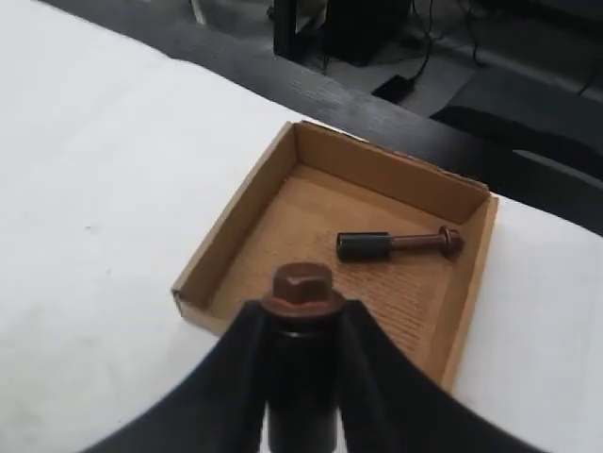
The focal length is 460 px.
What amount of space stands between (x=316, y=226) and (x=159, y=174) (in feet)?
0.413

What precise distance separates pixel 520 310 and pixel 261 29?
4.956 feet

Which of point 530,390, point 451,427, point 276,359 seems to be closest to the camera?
point 451,427

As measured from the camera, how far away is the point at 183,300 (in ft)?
0.830

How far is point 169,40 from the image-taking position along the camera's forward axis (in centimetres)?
45.3

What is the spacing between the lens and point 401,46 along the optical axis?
162.9cm

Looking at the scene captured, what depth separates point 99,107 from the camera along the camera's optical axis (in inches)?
15.33

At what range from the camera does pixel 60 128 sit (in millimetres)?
372

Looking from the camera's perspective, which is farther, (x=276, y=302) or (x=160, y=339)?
(x=160, y=339)

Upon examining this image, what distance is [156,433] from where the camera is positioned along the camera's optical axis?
64mm

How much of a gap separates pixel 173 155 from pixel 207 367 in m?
0.298

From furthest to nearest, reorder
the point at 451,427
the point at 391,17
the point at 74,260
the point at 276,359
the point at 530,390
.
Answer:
the point at 391,17, the point at 74,260, the point at 530,390, the point at 276,359, the point at 451,427

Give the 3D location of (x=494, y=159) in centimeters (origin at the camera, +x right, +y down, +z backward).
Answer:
(15.8, -3.8, -38.1)

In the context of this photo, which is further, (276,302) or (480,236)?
(480,236)

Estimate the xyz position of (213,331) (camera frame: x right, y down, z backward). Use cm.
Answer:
(-5.2, 7.4, -27.2)

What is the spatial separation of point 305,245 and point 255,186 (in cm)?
5.3

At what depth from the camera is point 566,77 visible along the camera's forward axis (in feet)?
5.154

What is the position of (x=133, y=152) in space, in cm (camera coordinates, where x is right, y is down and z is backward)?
(-13.2, -4.1, -36.2)

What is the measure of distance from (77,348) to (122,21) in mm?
336

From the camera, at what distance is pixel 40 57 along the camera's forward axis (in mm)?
424

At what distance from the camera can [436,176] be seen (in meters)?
0.315

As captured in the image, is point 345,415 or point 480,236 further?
point 480,236

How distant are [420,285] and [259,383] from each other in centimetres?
22.7
